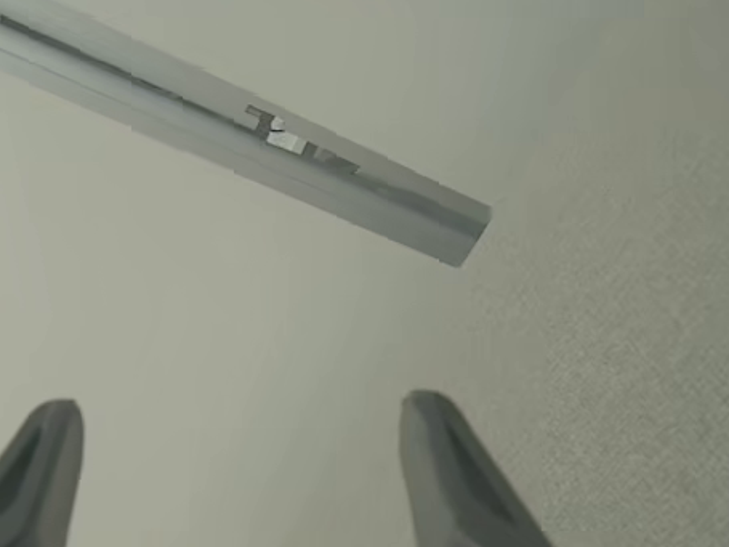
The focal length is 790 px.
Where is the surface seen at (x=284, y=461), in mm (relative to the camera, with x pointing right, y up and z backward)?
(-98, -228, -938)

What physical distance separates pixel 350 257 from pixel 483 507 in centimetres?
73.9

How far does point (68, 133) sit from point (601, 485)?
0.612m

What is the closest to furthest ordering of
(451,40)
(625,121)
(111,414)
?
1. (625,121)
2. (451,40)
3. (111,414)

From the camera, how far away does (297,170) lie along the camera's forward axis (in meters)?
0.783

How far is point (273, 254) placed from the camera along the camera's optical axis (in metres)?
0.815

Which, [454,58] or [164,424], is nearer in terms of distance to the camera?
[454,58]

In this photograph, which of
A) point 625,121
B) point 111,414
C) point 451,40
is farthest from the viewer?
point 111,414

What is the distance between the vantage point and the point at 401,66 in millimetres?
747

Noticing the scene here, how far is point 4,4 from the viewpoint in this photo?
682 millimetres

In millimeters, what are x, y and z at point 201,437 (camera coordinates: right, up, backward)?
(-195, -195, -911)

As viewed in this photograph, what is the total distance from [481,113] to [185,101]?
27.7cm

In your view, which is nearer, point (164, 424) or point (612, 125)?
point (612, 125)

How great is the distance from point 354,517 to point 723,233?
270 mm

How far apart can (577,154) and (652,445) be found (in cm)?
19.3

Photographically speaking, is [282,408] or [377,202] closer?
[377,202]

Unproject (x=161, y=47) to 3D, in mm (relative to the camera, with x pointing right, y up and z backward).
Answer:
(-186, 205, -715)

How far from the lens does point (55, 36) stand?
703 millimetres

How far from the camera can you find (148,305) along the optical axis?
0.824 m

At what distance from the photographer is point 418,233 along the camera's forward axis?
828 millimetres

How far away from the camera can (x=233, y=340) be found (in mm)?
855

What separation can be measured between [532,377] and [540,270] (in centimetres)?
6.4

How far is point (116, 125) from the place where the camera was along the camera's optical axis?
29.12 inches
